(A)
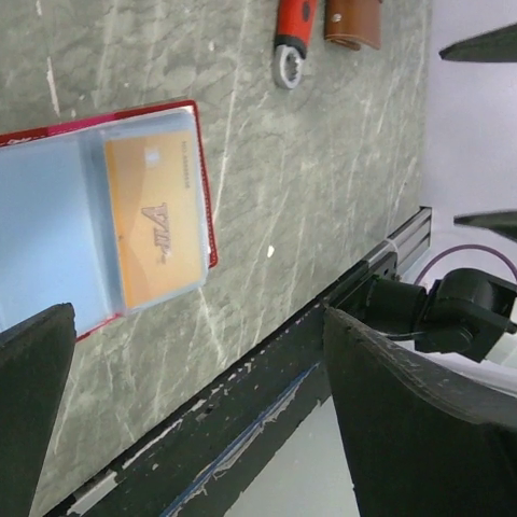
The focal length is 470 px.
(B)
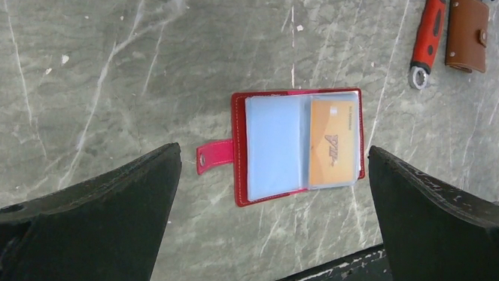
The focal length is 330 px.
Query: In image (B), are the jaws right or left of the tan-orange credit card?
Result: left
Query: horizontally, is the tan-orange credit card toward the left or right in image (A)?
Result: left
